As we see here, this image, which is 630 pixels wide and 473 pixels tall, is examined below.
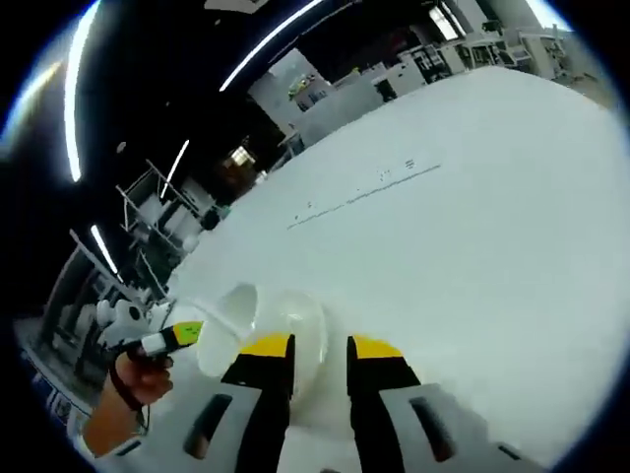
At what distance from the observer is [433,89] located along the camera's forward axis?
0.493 m

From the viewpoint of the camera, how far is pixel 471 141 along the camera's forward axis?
0.733 ft

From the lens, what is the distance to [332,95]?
2.753 feet

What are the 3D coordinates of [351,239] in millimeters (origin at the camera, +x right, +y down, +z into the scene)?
(41, 2, 260)

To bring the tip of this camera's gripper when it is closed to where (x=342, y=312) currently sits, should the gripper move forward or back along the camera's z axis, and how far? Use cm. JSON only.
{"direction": "forward", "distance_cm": 6.5}

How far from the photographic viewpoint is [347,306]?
193mm

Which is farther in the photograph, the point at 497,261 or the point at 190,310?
the point at 190,310

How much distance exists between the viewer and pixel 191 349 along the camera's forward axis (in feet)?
1.075

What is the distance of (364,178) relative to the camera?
0.348 m

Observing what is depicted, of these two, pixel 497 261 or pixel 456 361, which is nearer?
pixel 456 361

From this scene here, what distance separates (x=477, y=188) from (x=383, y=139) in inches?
12.14

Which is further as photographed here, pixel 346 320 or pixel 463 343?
pixel 346 320

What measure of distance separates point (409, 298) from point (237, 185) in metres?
5.361

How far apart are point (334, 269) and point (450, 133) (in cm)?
29.8

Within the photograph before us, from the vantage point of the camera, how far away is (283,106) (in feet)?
14.356

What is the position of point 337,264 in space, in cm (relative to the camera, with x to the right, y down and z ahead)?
(2.1, 3.2, 24.7)

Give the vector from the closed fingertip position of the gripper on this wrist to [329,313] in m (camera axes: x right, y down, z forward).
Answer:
(-0.002, 0.022, 0.074)

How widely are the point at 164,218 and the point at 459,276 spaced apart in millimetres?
2881

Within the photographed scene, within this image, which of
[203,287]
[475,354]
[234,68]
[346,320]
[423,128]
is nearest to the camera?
[475,354]

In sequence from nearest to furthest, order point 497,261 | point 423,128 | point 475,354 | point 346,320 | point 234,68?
point 475,354, point 497,261, point 346,320, point 423,128, point 234,68

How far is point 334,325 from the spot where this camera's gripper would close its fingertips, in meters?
0.066

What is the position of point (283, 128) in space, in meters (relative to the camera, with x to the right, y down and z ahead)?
(-0.951, -2.837, 4.813)

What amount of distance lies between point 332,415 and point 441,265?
0.155 m

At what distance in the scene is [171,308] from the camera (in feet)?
2.129

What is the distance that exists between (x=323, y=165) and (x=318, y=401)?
545mm

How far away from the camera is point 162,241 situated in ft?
7.130

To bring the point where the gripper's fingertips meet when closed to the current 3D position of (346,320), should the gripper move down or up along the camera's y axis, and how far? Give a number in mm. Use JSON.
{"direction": "down", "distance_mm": 22}
